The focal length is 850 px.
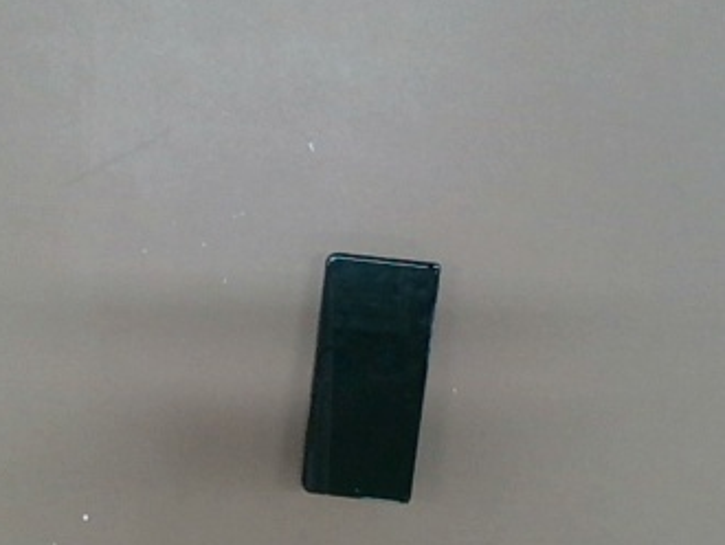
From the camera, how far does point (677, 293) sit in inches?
22.48

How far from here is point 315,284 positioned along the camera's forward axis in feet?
1.79

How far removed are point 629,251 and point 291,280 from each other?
0.22 m

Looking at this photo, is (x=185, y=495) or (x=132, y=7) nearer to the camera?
(x=132, y=7)

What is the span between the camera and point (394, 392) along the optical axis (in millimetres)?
546

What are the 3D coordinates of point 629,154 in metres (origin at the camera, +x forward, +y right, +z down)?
(0.556, 0.166, -0.074)

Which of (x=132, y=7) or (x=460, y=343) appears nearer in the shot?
(x=132, y=7)

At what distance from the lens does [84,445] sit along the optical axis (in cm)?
54.2

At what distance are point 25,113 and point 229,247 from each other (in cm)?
15.4

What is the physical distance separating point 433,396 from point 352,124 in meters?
0.18

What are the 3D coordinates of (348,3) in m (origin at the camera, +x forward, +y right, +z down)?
(0.526, -0.010, -0.166)

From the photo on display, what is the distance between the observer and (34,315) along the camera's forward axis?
52.8cm

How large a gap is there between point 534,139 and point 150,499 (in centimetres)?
34.1

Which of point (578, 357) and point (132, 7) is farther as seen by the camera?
point (578, 357)

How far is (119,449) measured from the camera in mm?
545

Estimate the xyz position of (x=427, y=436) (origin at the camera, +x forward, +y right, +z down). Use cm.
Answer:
(56.7, 4.1, 10.7)

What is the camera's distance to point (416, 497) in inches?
22.46

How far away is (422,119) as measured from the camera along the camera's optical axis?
54.0 centimetres

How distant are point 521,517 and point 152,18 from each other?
40.2cm

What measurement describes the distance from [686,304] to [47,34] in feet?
1.44

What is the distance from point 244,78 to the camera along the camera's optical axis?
0.53m
